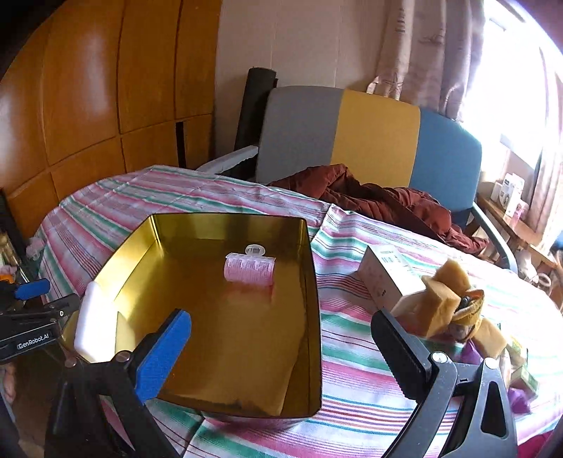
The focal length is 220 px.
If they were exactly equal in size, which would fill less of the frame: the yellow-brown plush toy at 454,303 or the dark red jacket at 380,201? the dark red jacket
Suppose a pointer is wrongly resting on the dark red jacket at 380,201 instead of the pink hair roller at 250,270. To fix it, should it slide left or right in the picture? left
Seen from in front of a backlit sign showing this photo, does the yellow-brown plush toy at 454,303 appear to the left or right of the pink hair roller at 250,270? right
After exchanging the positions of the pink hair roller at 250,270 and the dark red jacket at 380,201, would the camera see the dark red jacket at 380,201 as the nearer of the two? yes
